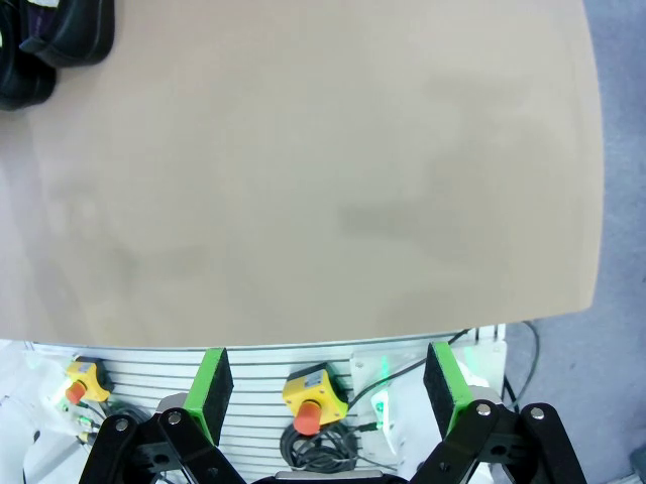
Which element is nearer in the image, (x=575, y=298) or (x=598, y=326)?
(x=575, y=298)

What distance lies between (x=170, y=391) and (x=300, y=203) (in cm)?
51.6

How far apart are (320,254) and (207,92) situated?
7.43 inches

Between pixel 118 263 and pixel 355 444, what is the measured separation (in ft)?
1.61

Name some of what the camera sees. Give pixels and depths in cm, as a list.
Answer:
- tan tabletop (333, 182): 32.4 cm

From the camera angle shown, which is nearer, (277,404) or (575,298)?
(575,298)

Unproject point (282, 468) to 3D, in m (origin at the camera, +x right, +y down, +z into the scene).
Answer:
(-0.084, 0.461, 0.671)

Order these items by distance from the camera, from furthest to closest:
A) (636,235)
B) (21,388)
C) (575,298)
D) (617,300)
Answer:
(617,300)
(636,235)
(21,388)
(575,298)

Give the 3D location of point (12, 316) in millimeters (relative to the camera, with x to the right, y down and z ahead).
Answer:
(-533, 115, 460)

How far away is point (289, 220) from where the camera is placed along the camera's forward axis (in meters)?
0.34

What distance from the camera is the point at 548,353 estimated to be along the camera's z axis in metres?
1.33

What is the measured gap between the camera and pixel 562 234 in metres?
0.31

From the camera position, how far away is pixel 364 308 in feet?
1.19

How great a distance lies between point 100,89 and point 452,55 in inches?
13.95

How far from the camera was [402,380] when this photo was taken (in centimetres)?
50.3

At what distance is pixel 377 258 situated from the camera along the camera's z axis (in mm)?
343

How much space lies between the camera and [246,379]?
0.59m

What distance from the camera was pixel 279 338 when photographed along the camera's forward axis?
388 millimetres
